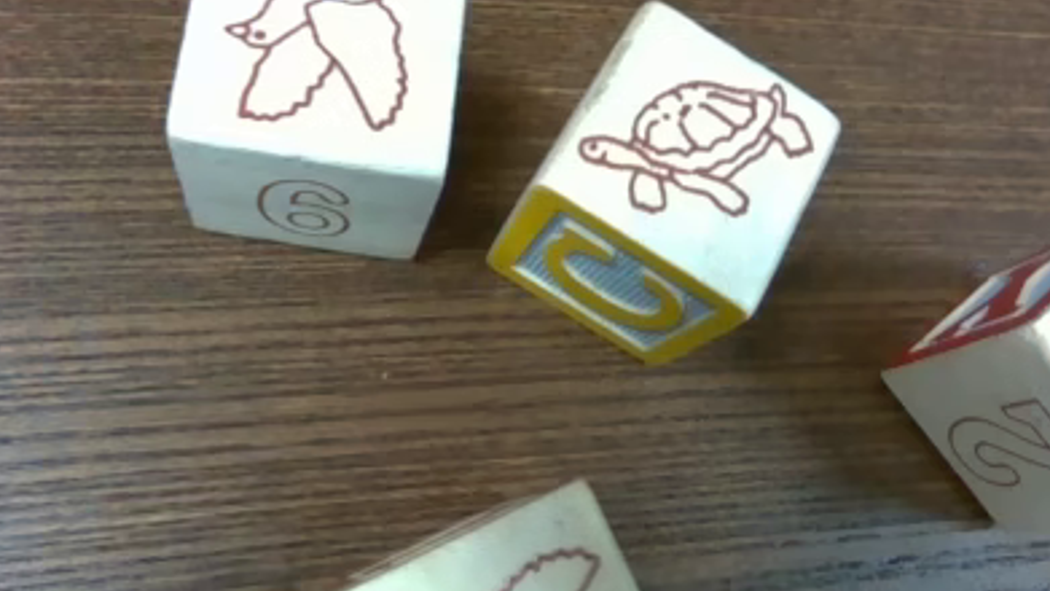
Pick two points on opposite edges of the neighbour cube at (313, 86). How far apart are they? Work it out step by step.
Physical size ~ 3.0 cm
Opposite edges: (181, 60), (452, 115)
Size in the image = sqrt((452 - 181)**2 + (115 - 60)**2) = 277 px
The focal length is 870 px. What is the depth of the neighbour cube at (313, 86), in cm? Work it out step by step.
Distance = focal length * physical size / size in the image = 870 * 3.0 / 277 = 9.4 cm
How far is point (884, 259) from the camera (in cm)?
14.1
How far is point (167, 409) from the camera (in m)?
0.12
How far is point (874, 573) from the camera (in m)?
0.13
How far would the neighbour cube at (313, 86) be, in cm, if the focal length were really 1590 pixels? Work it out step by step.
Distance = focal length * physical size / size in the image = 1590 * 3.0 / 277 = 17.2 cm
